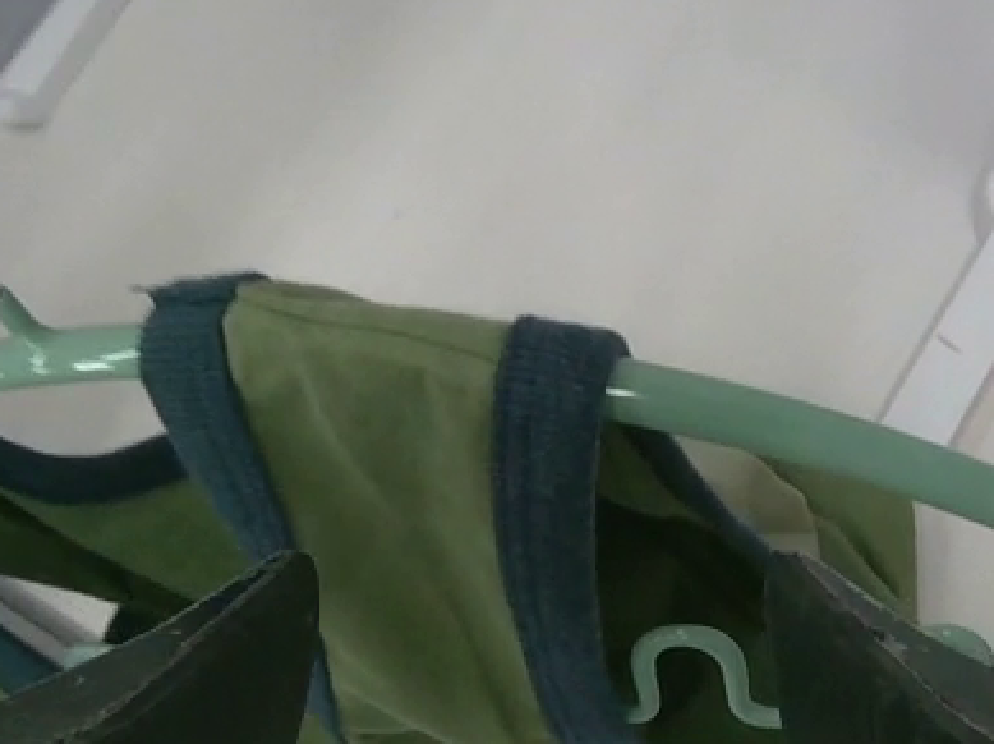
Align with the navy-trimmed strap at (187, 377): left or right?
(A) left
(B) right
A
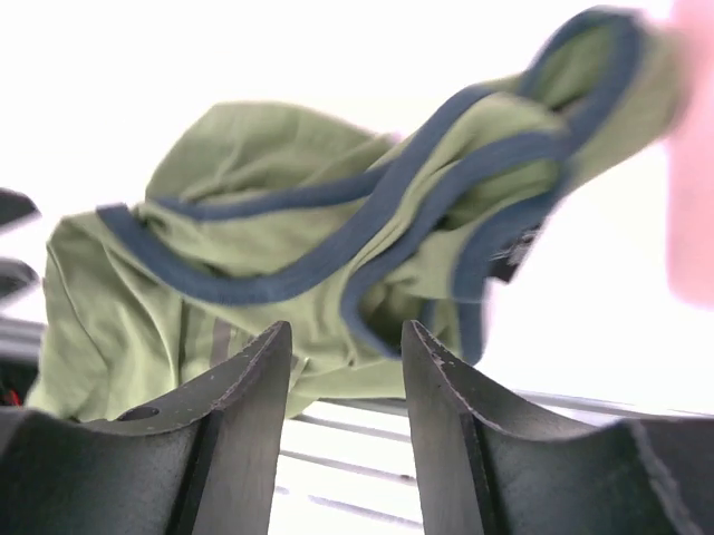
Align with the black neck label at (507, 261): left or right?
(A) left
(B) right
B
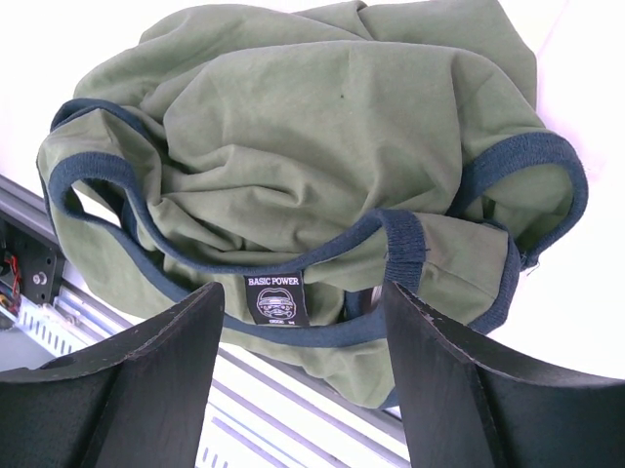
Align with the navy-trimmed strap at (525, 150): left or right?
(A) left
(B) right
B
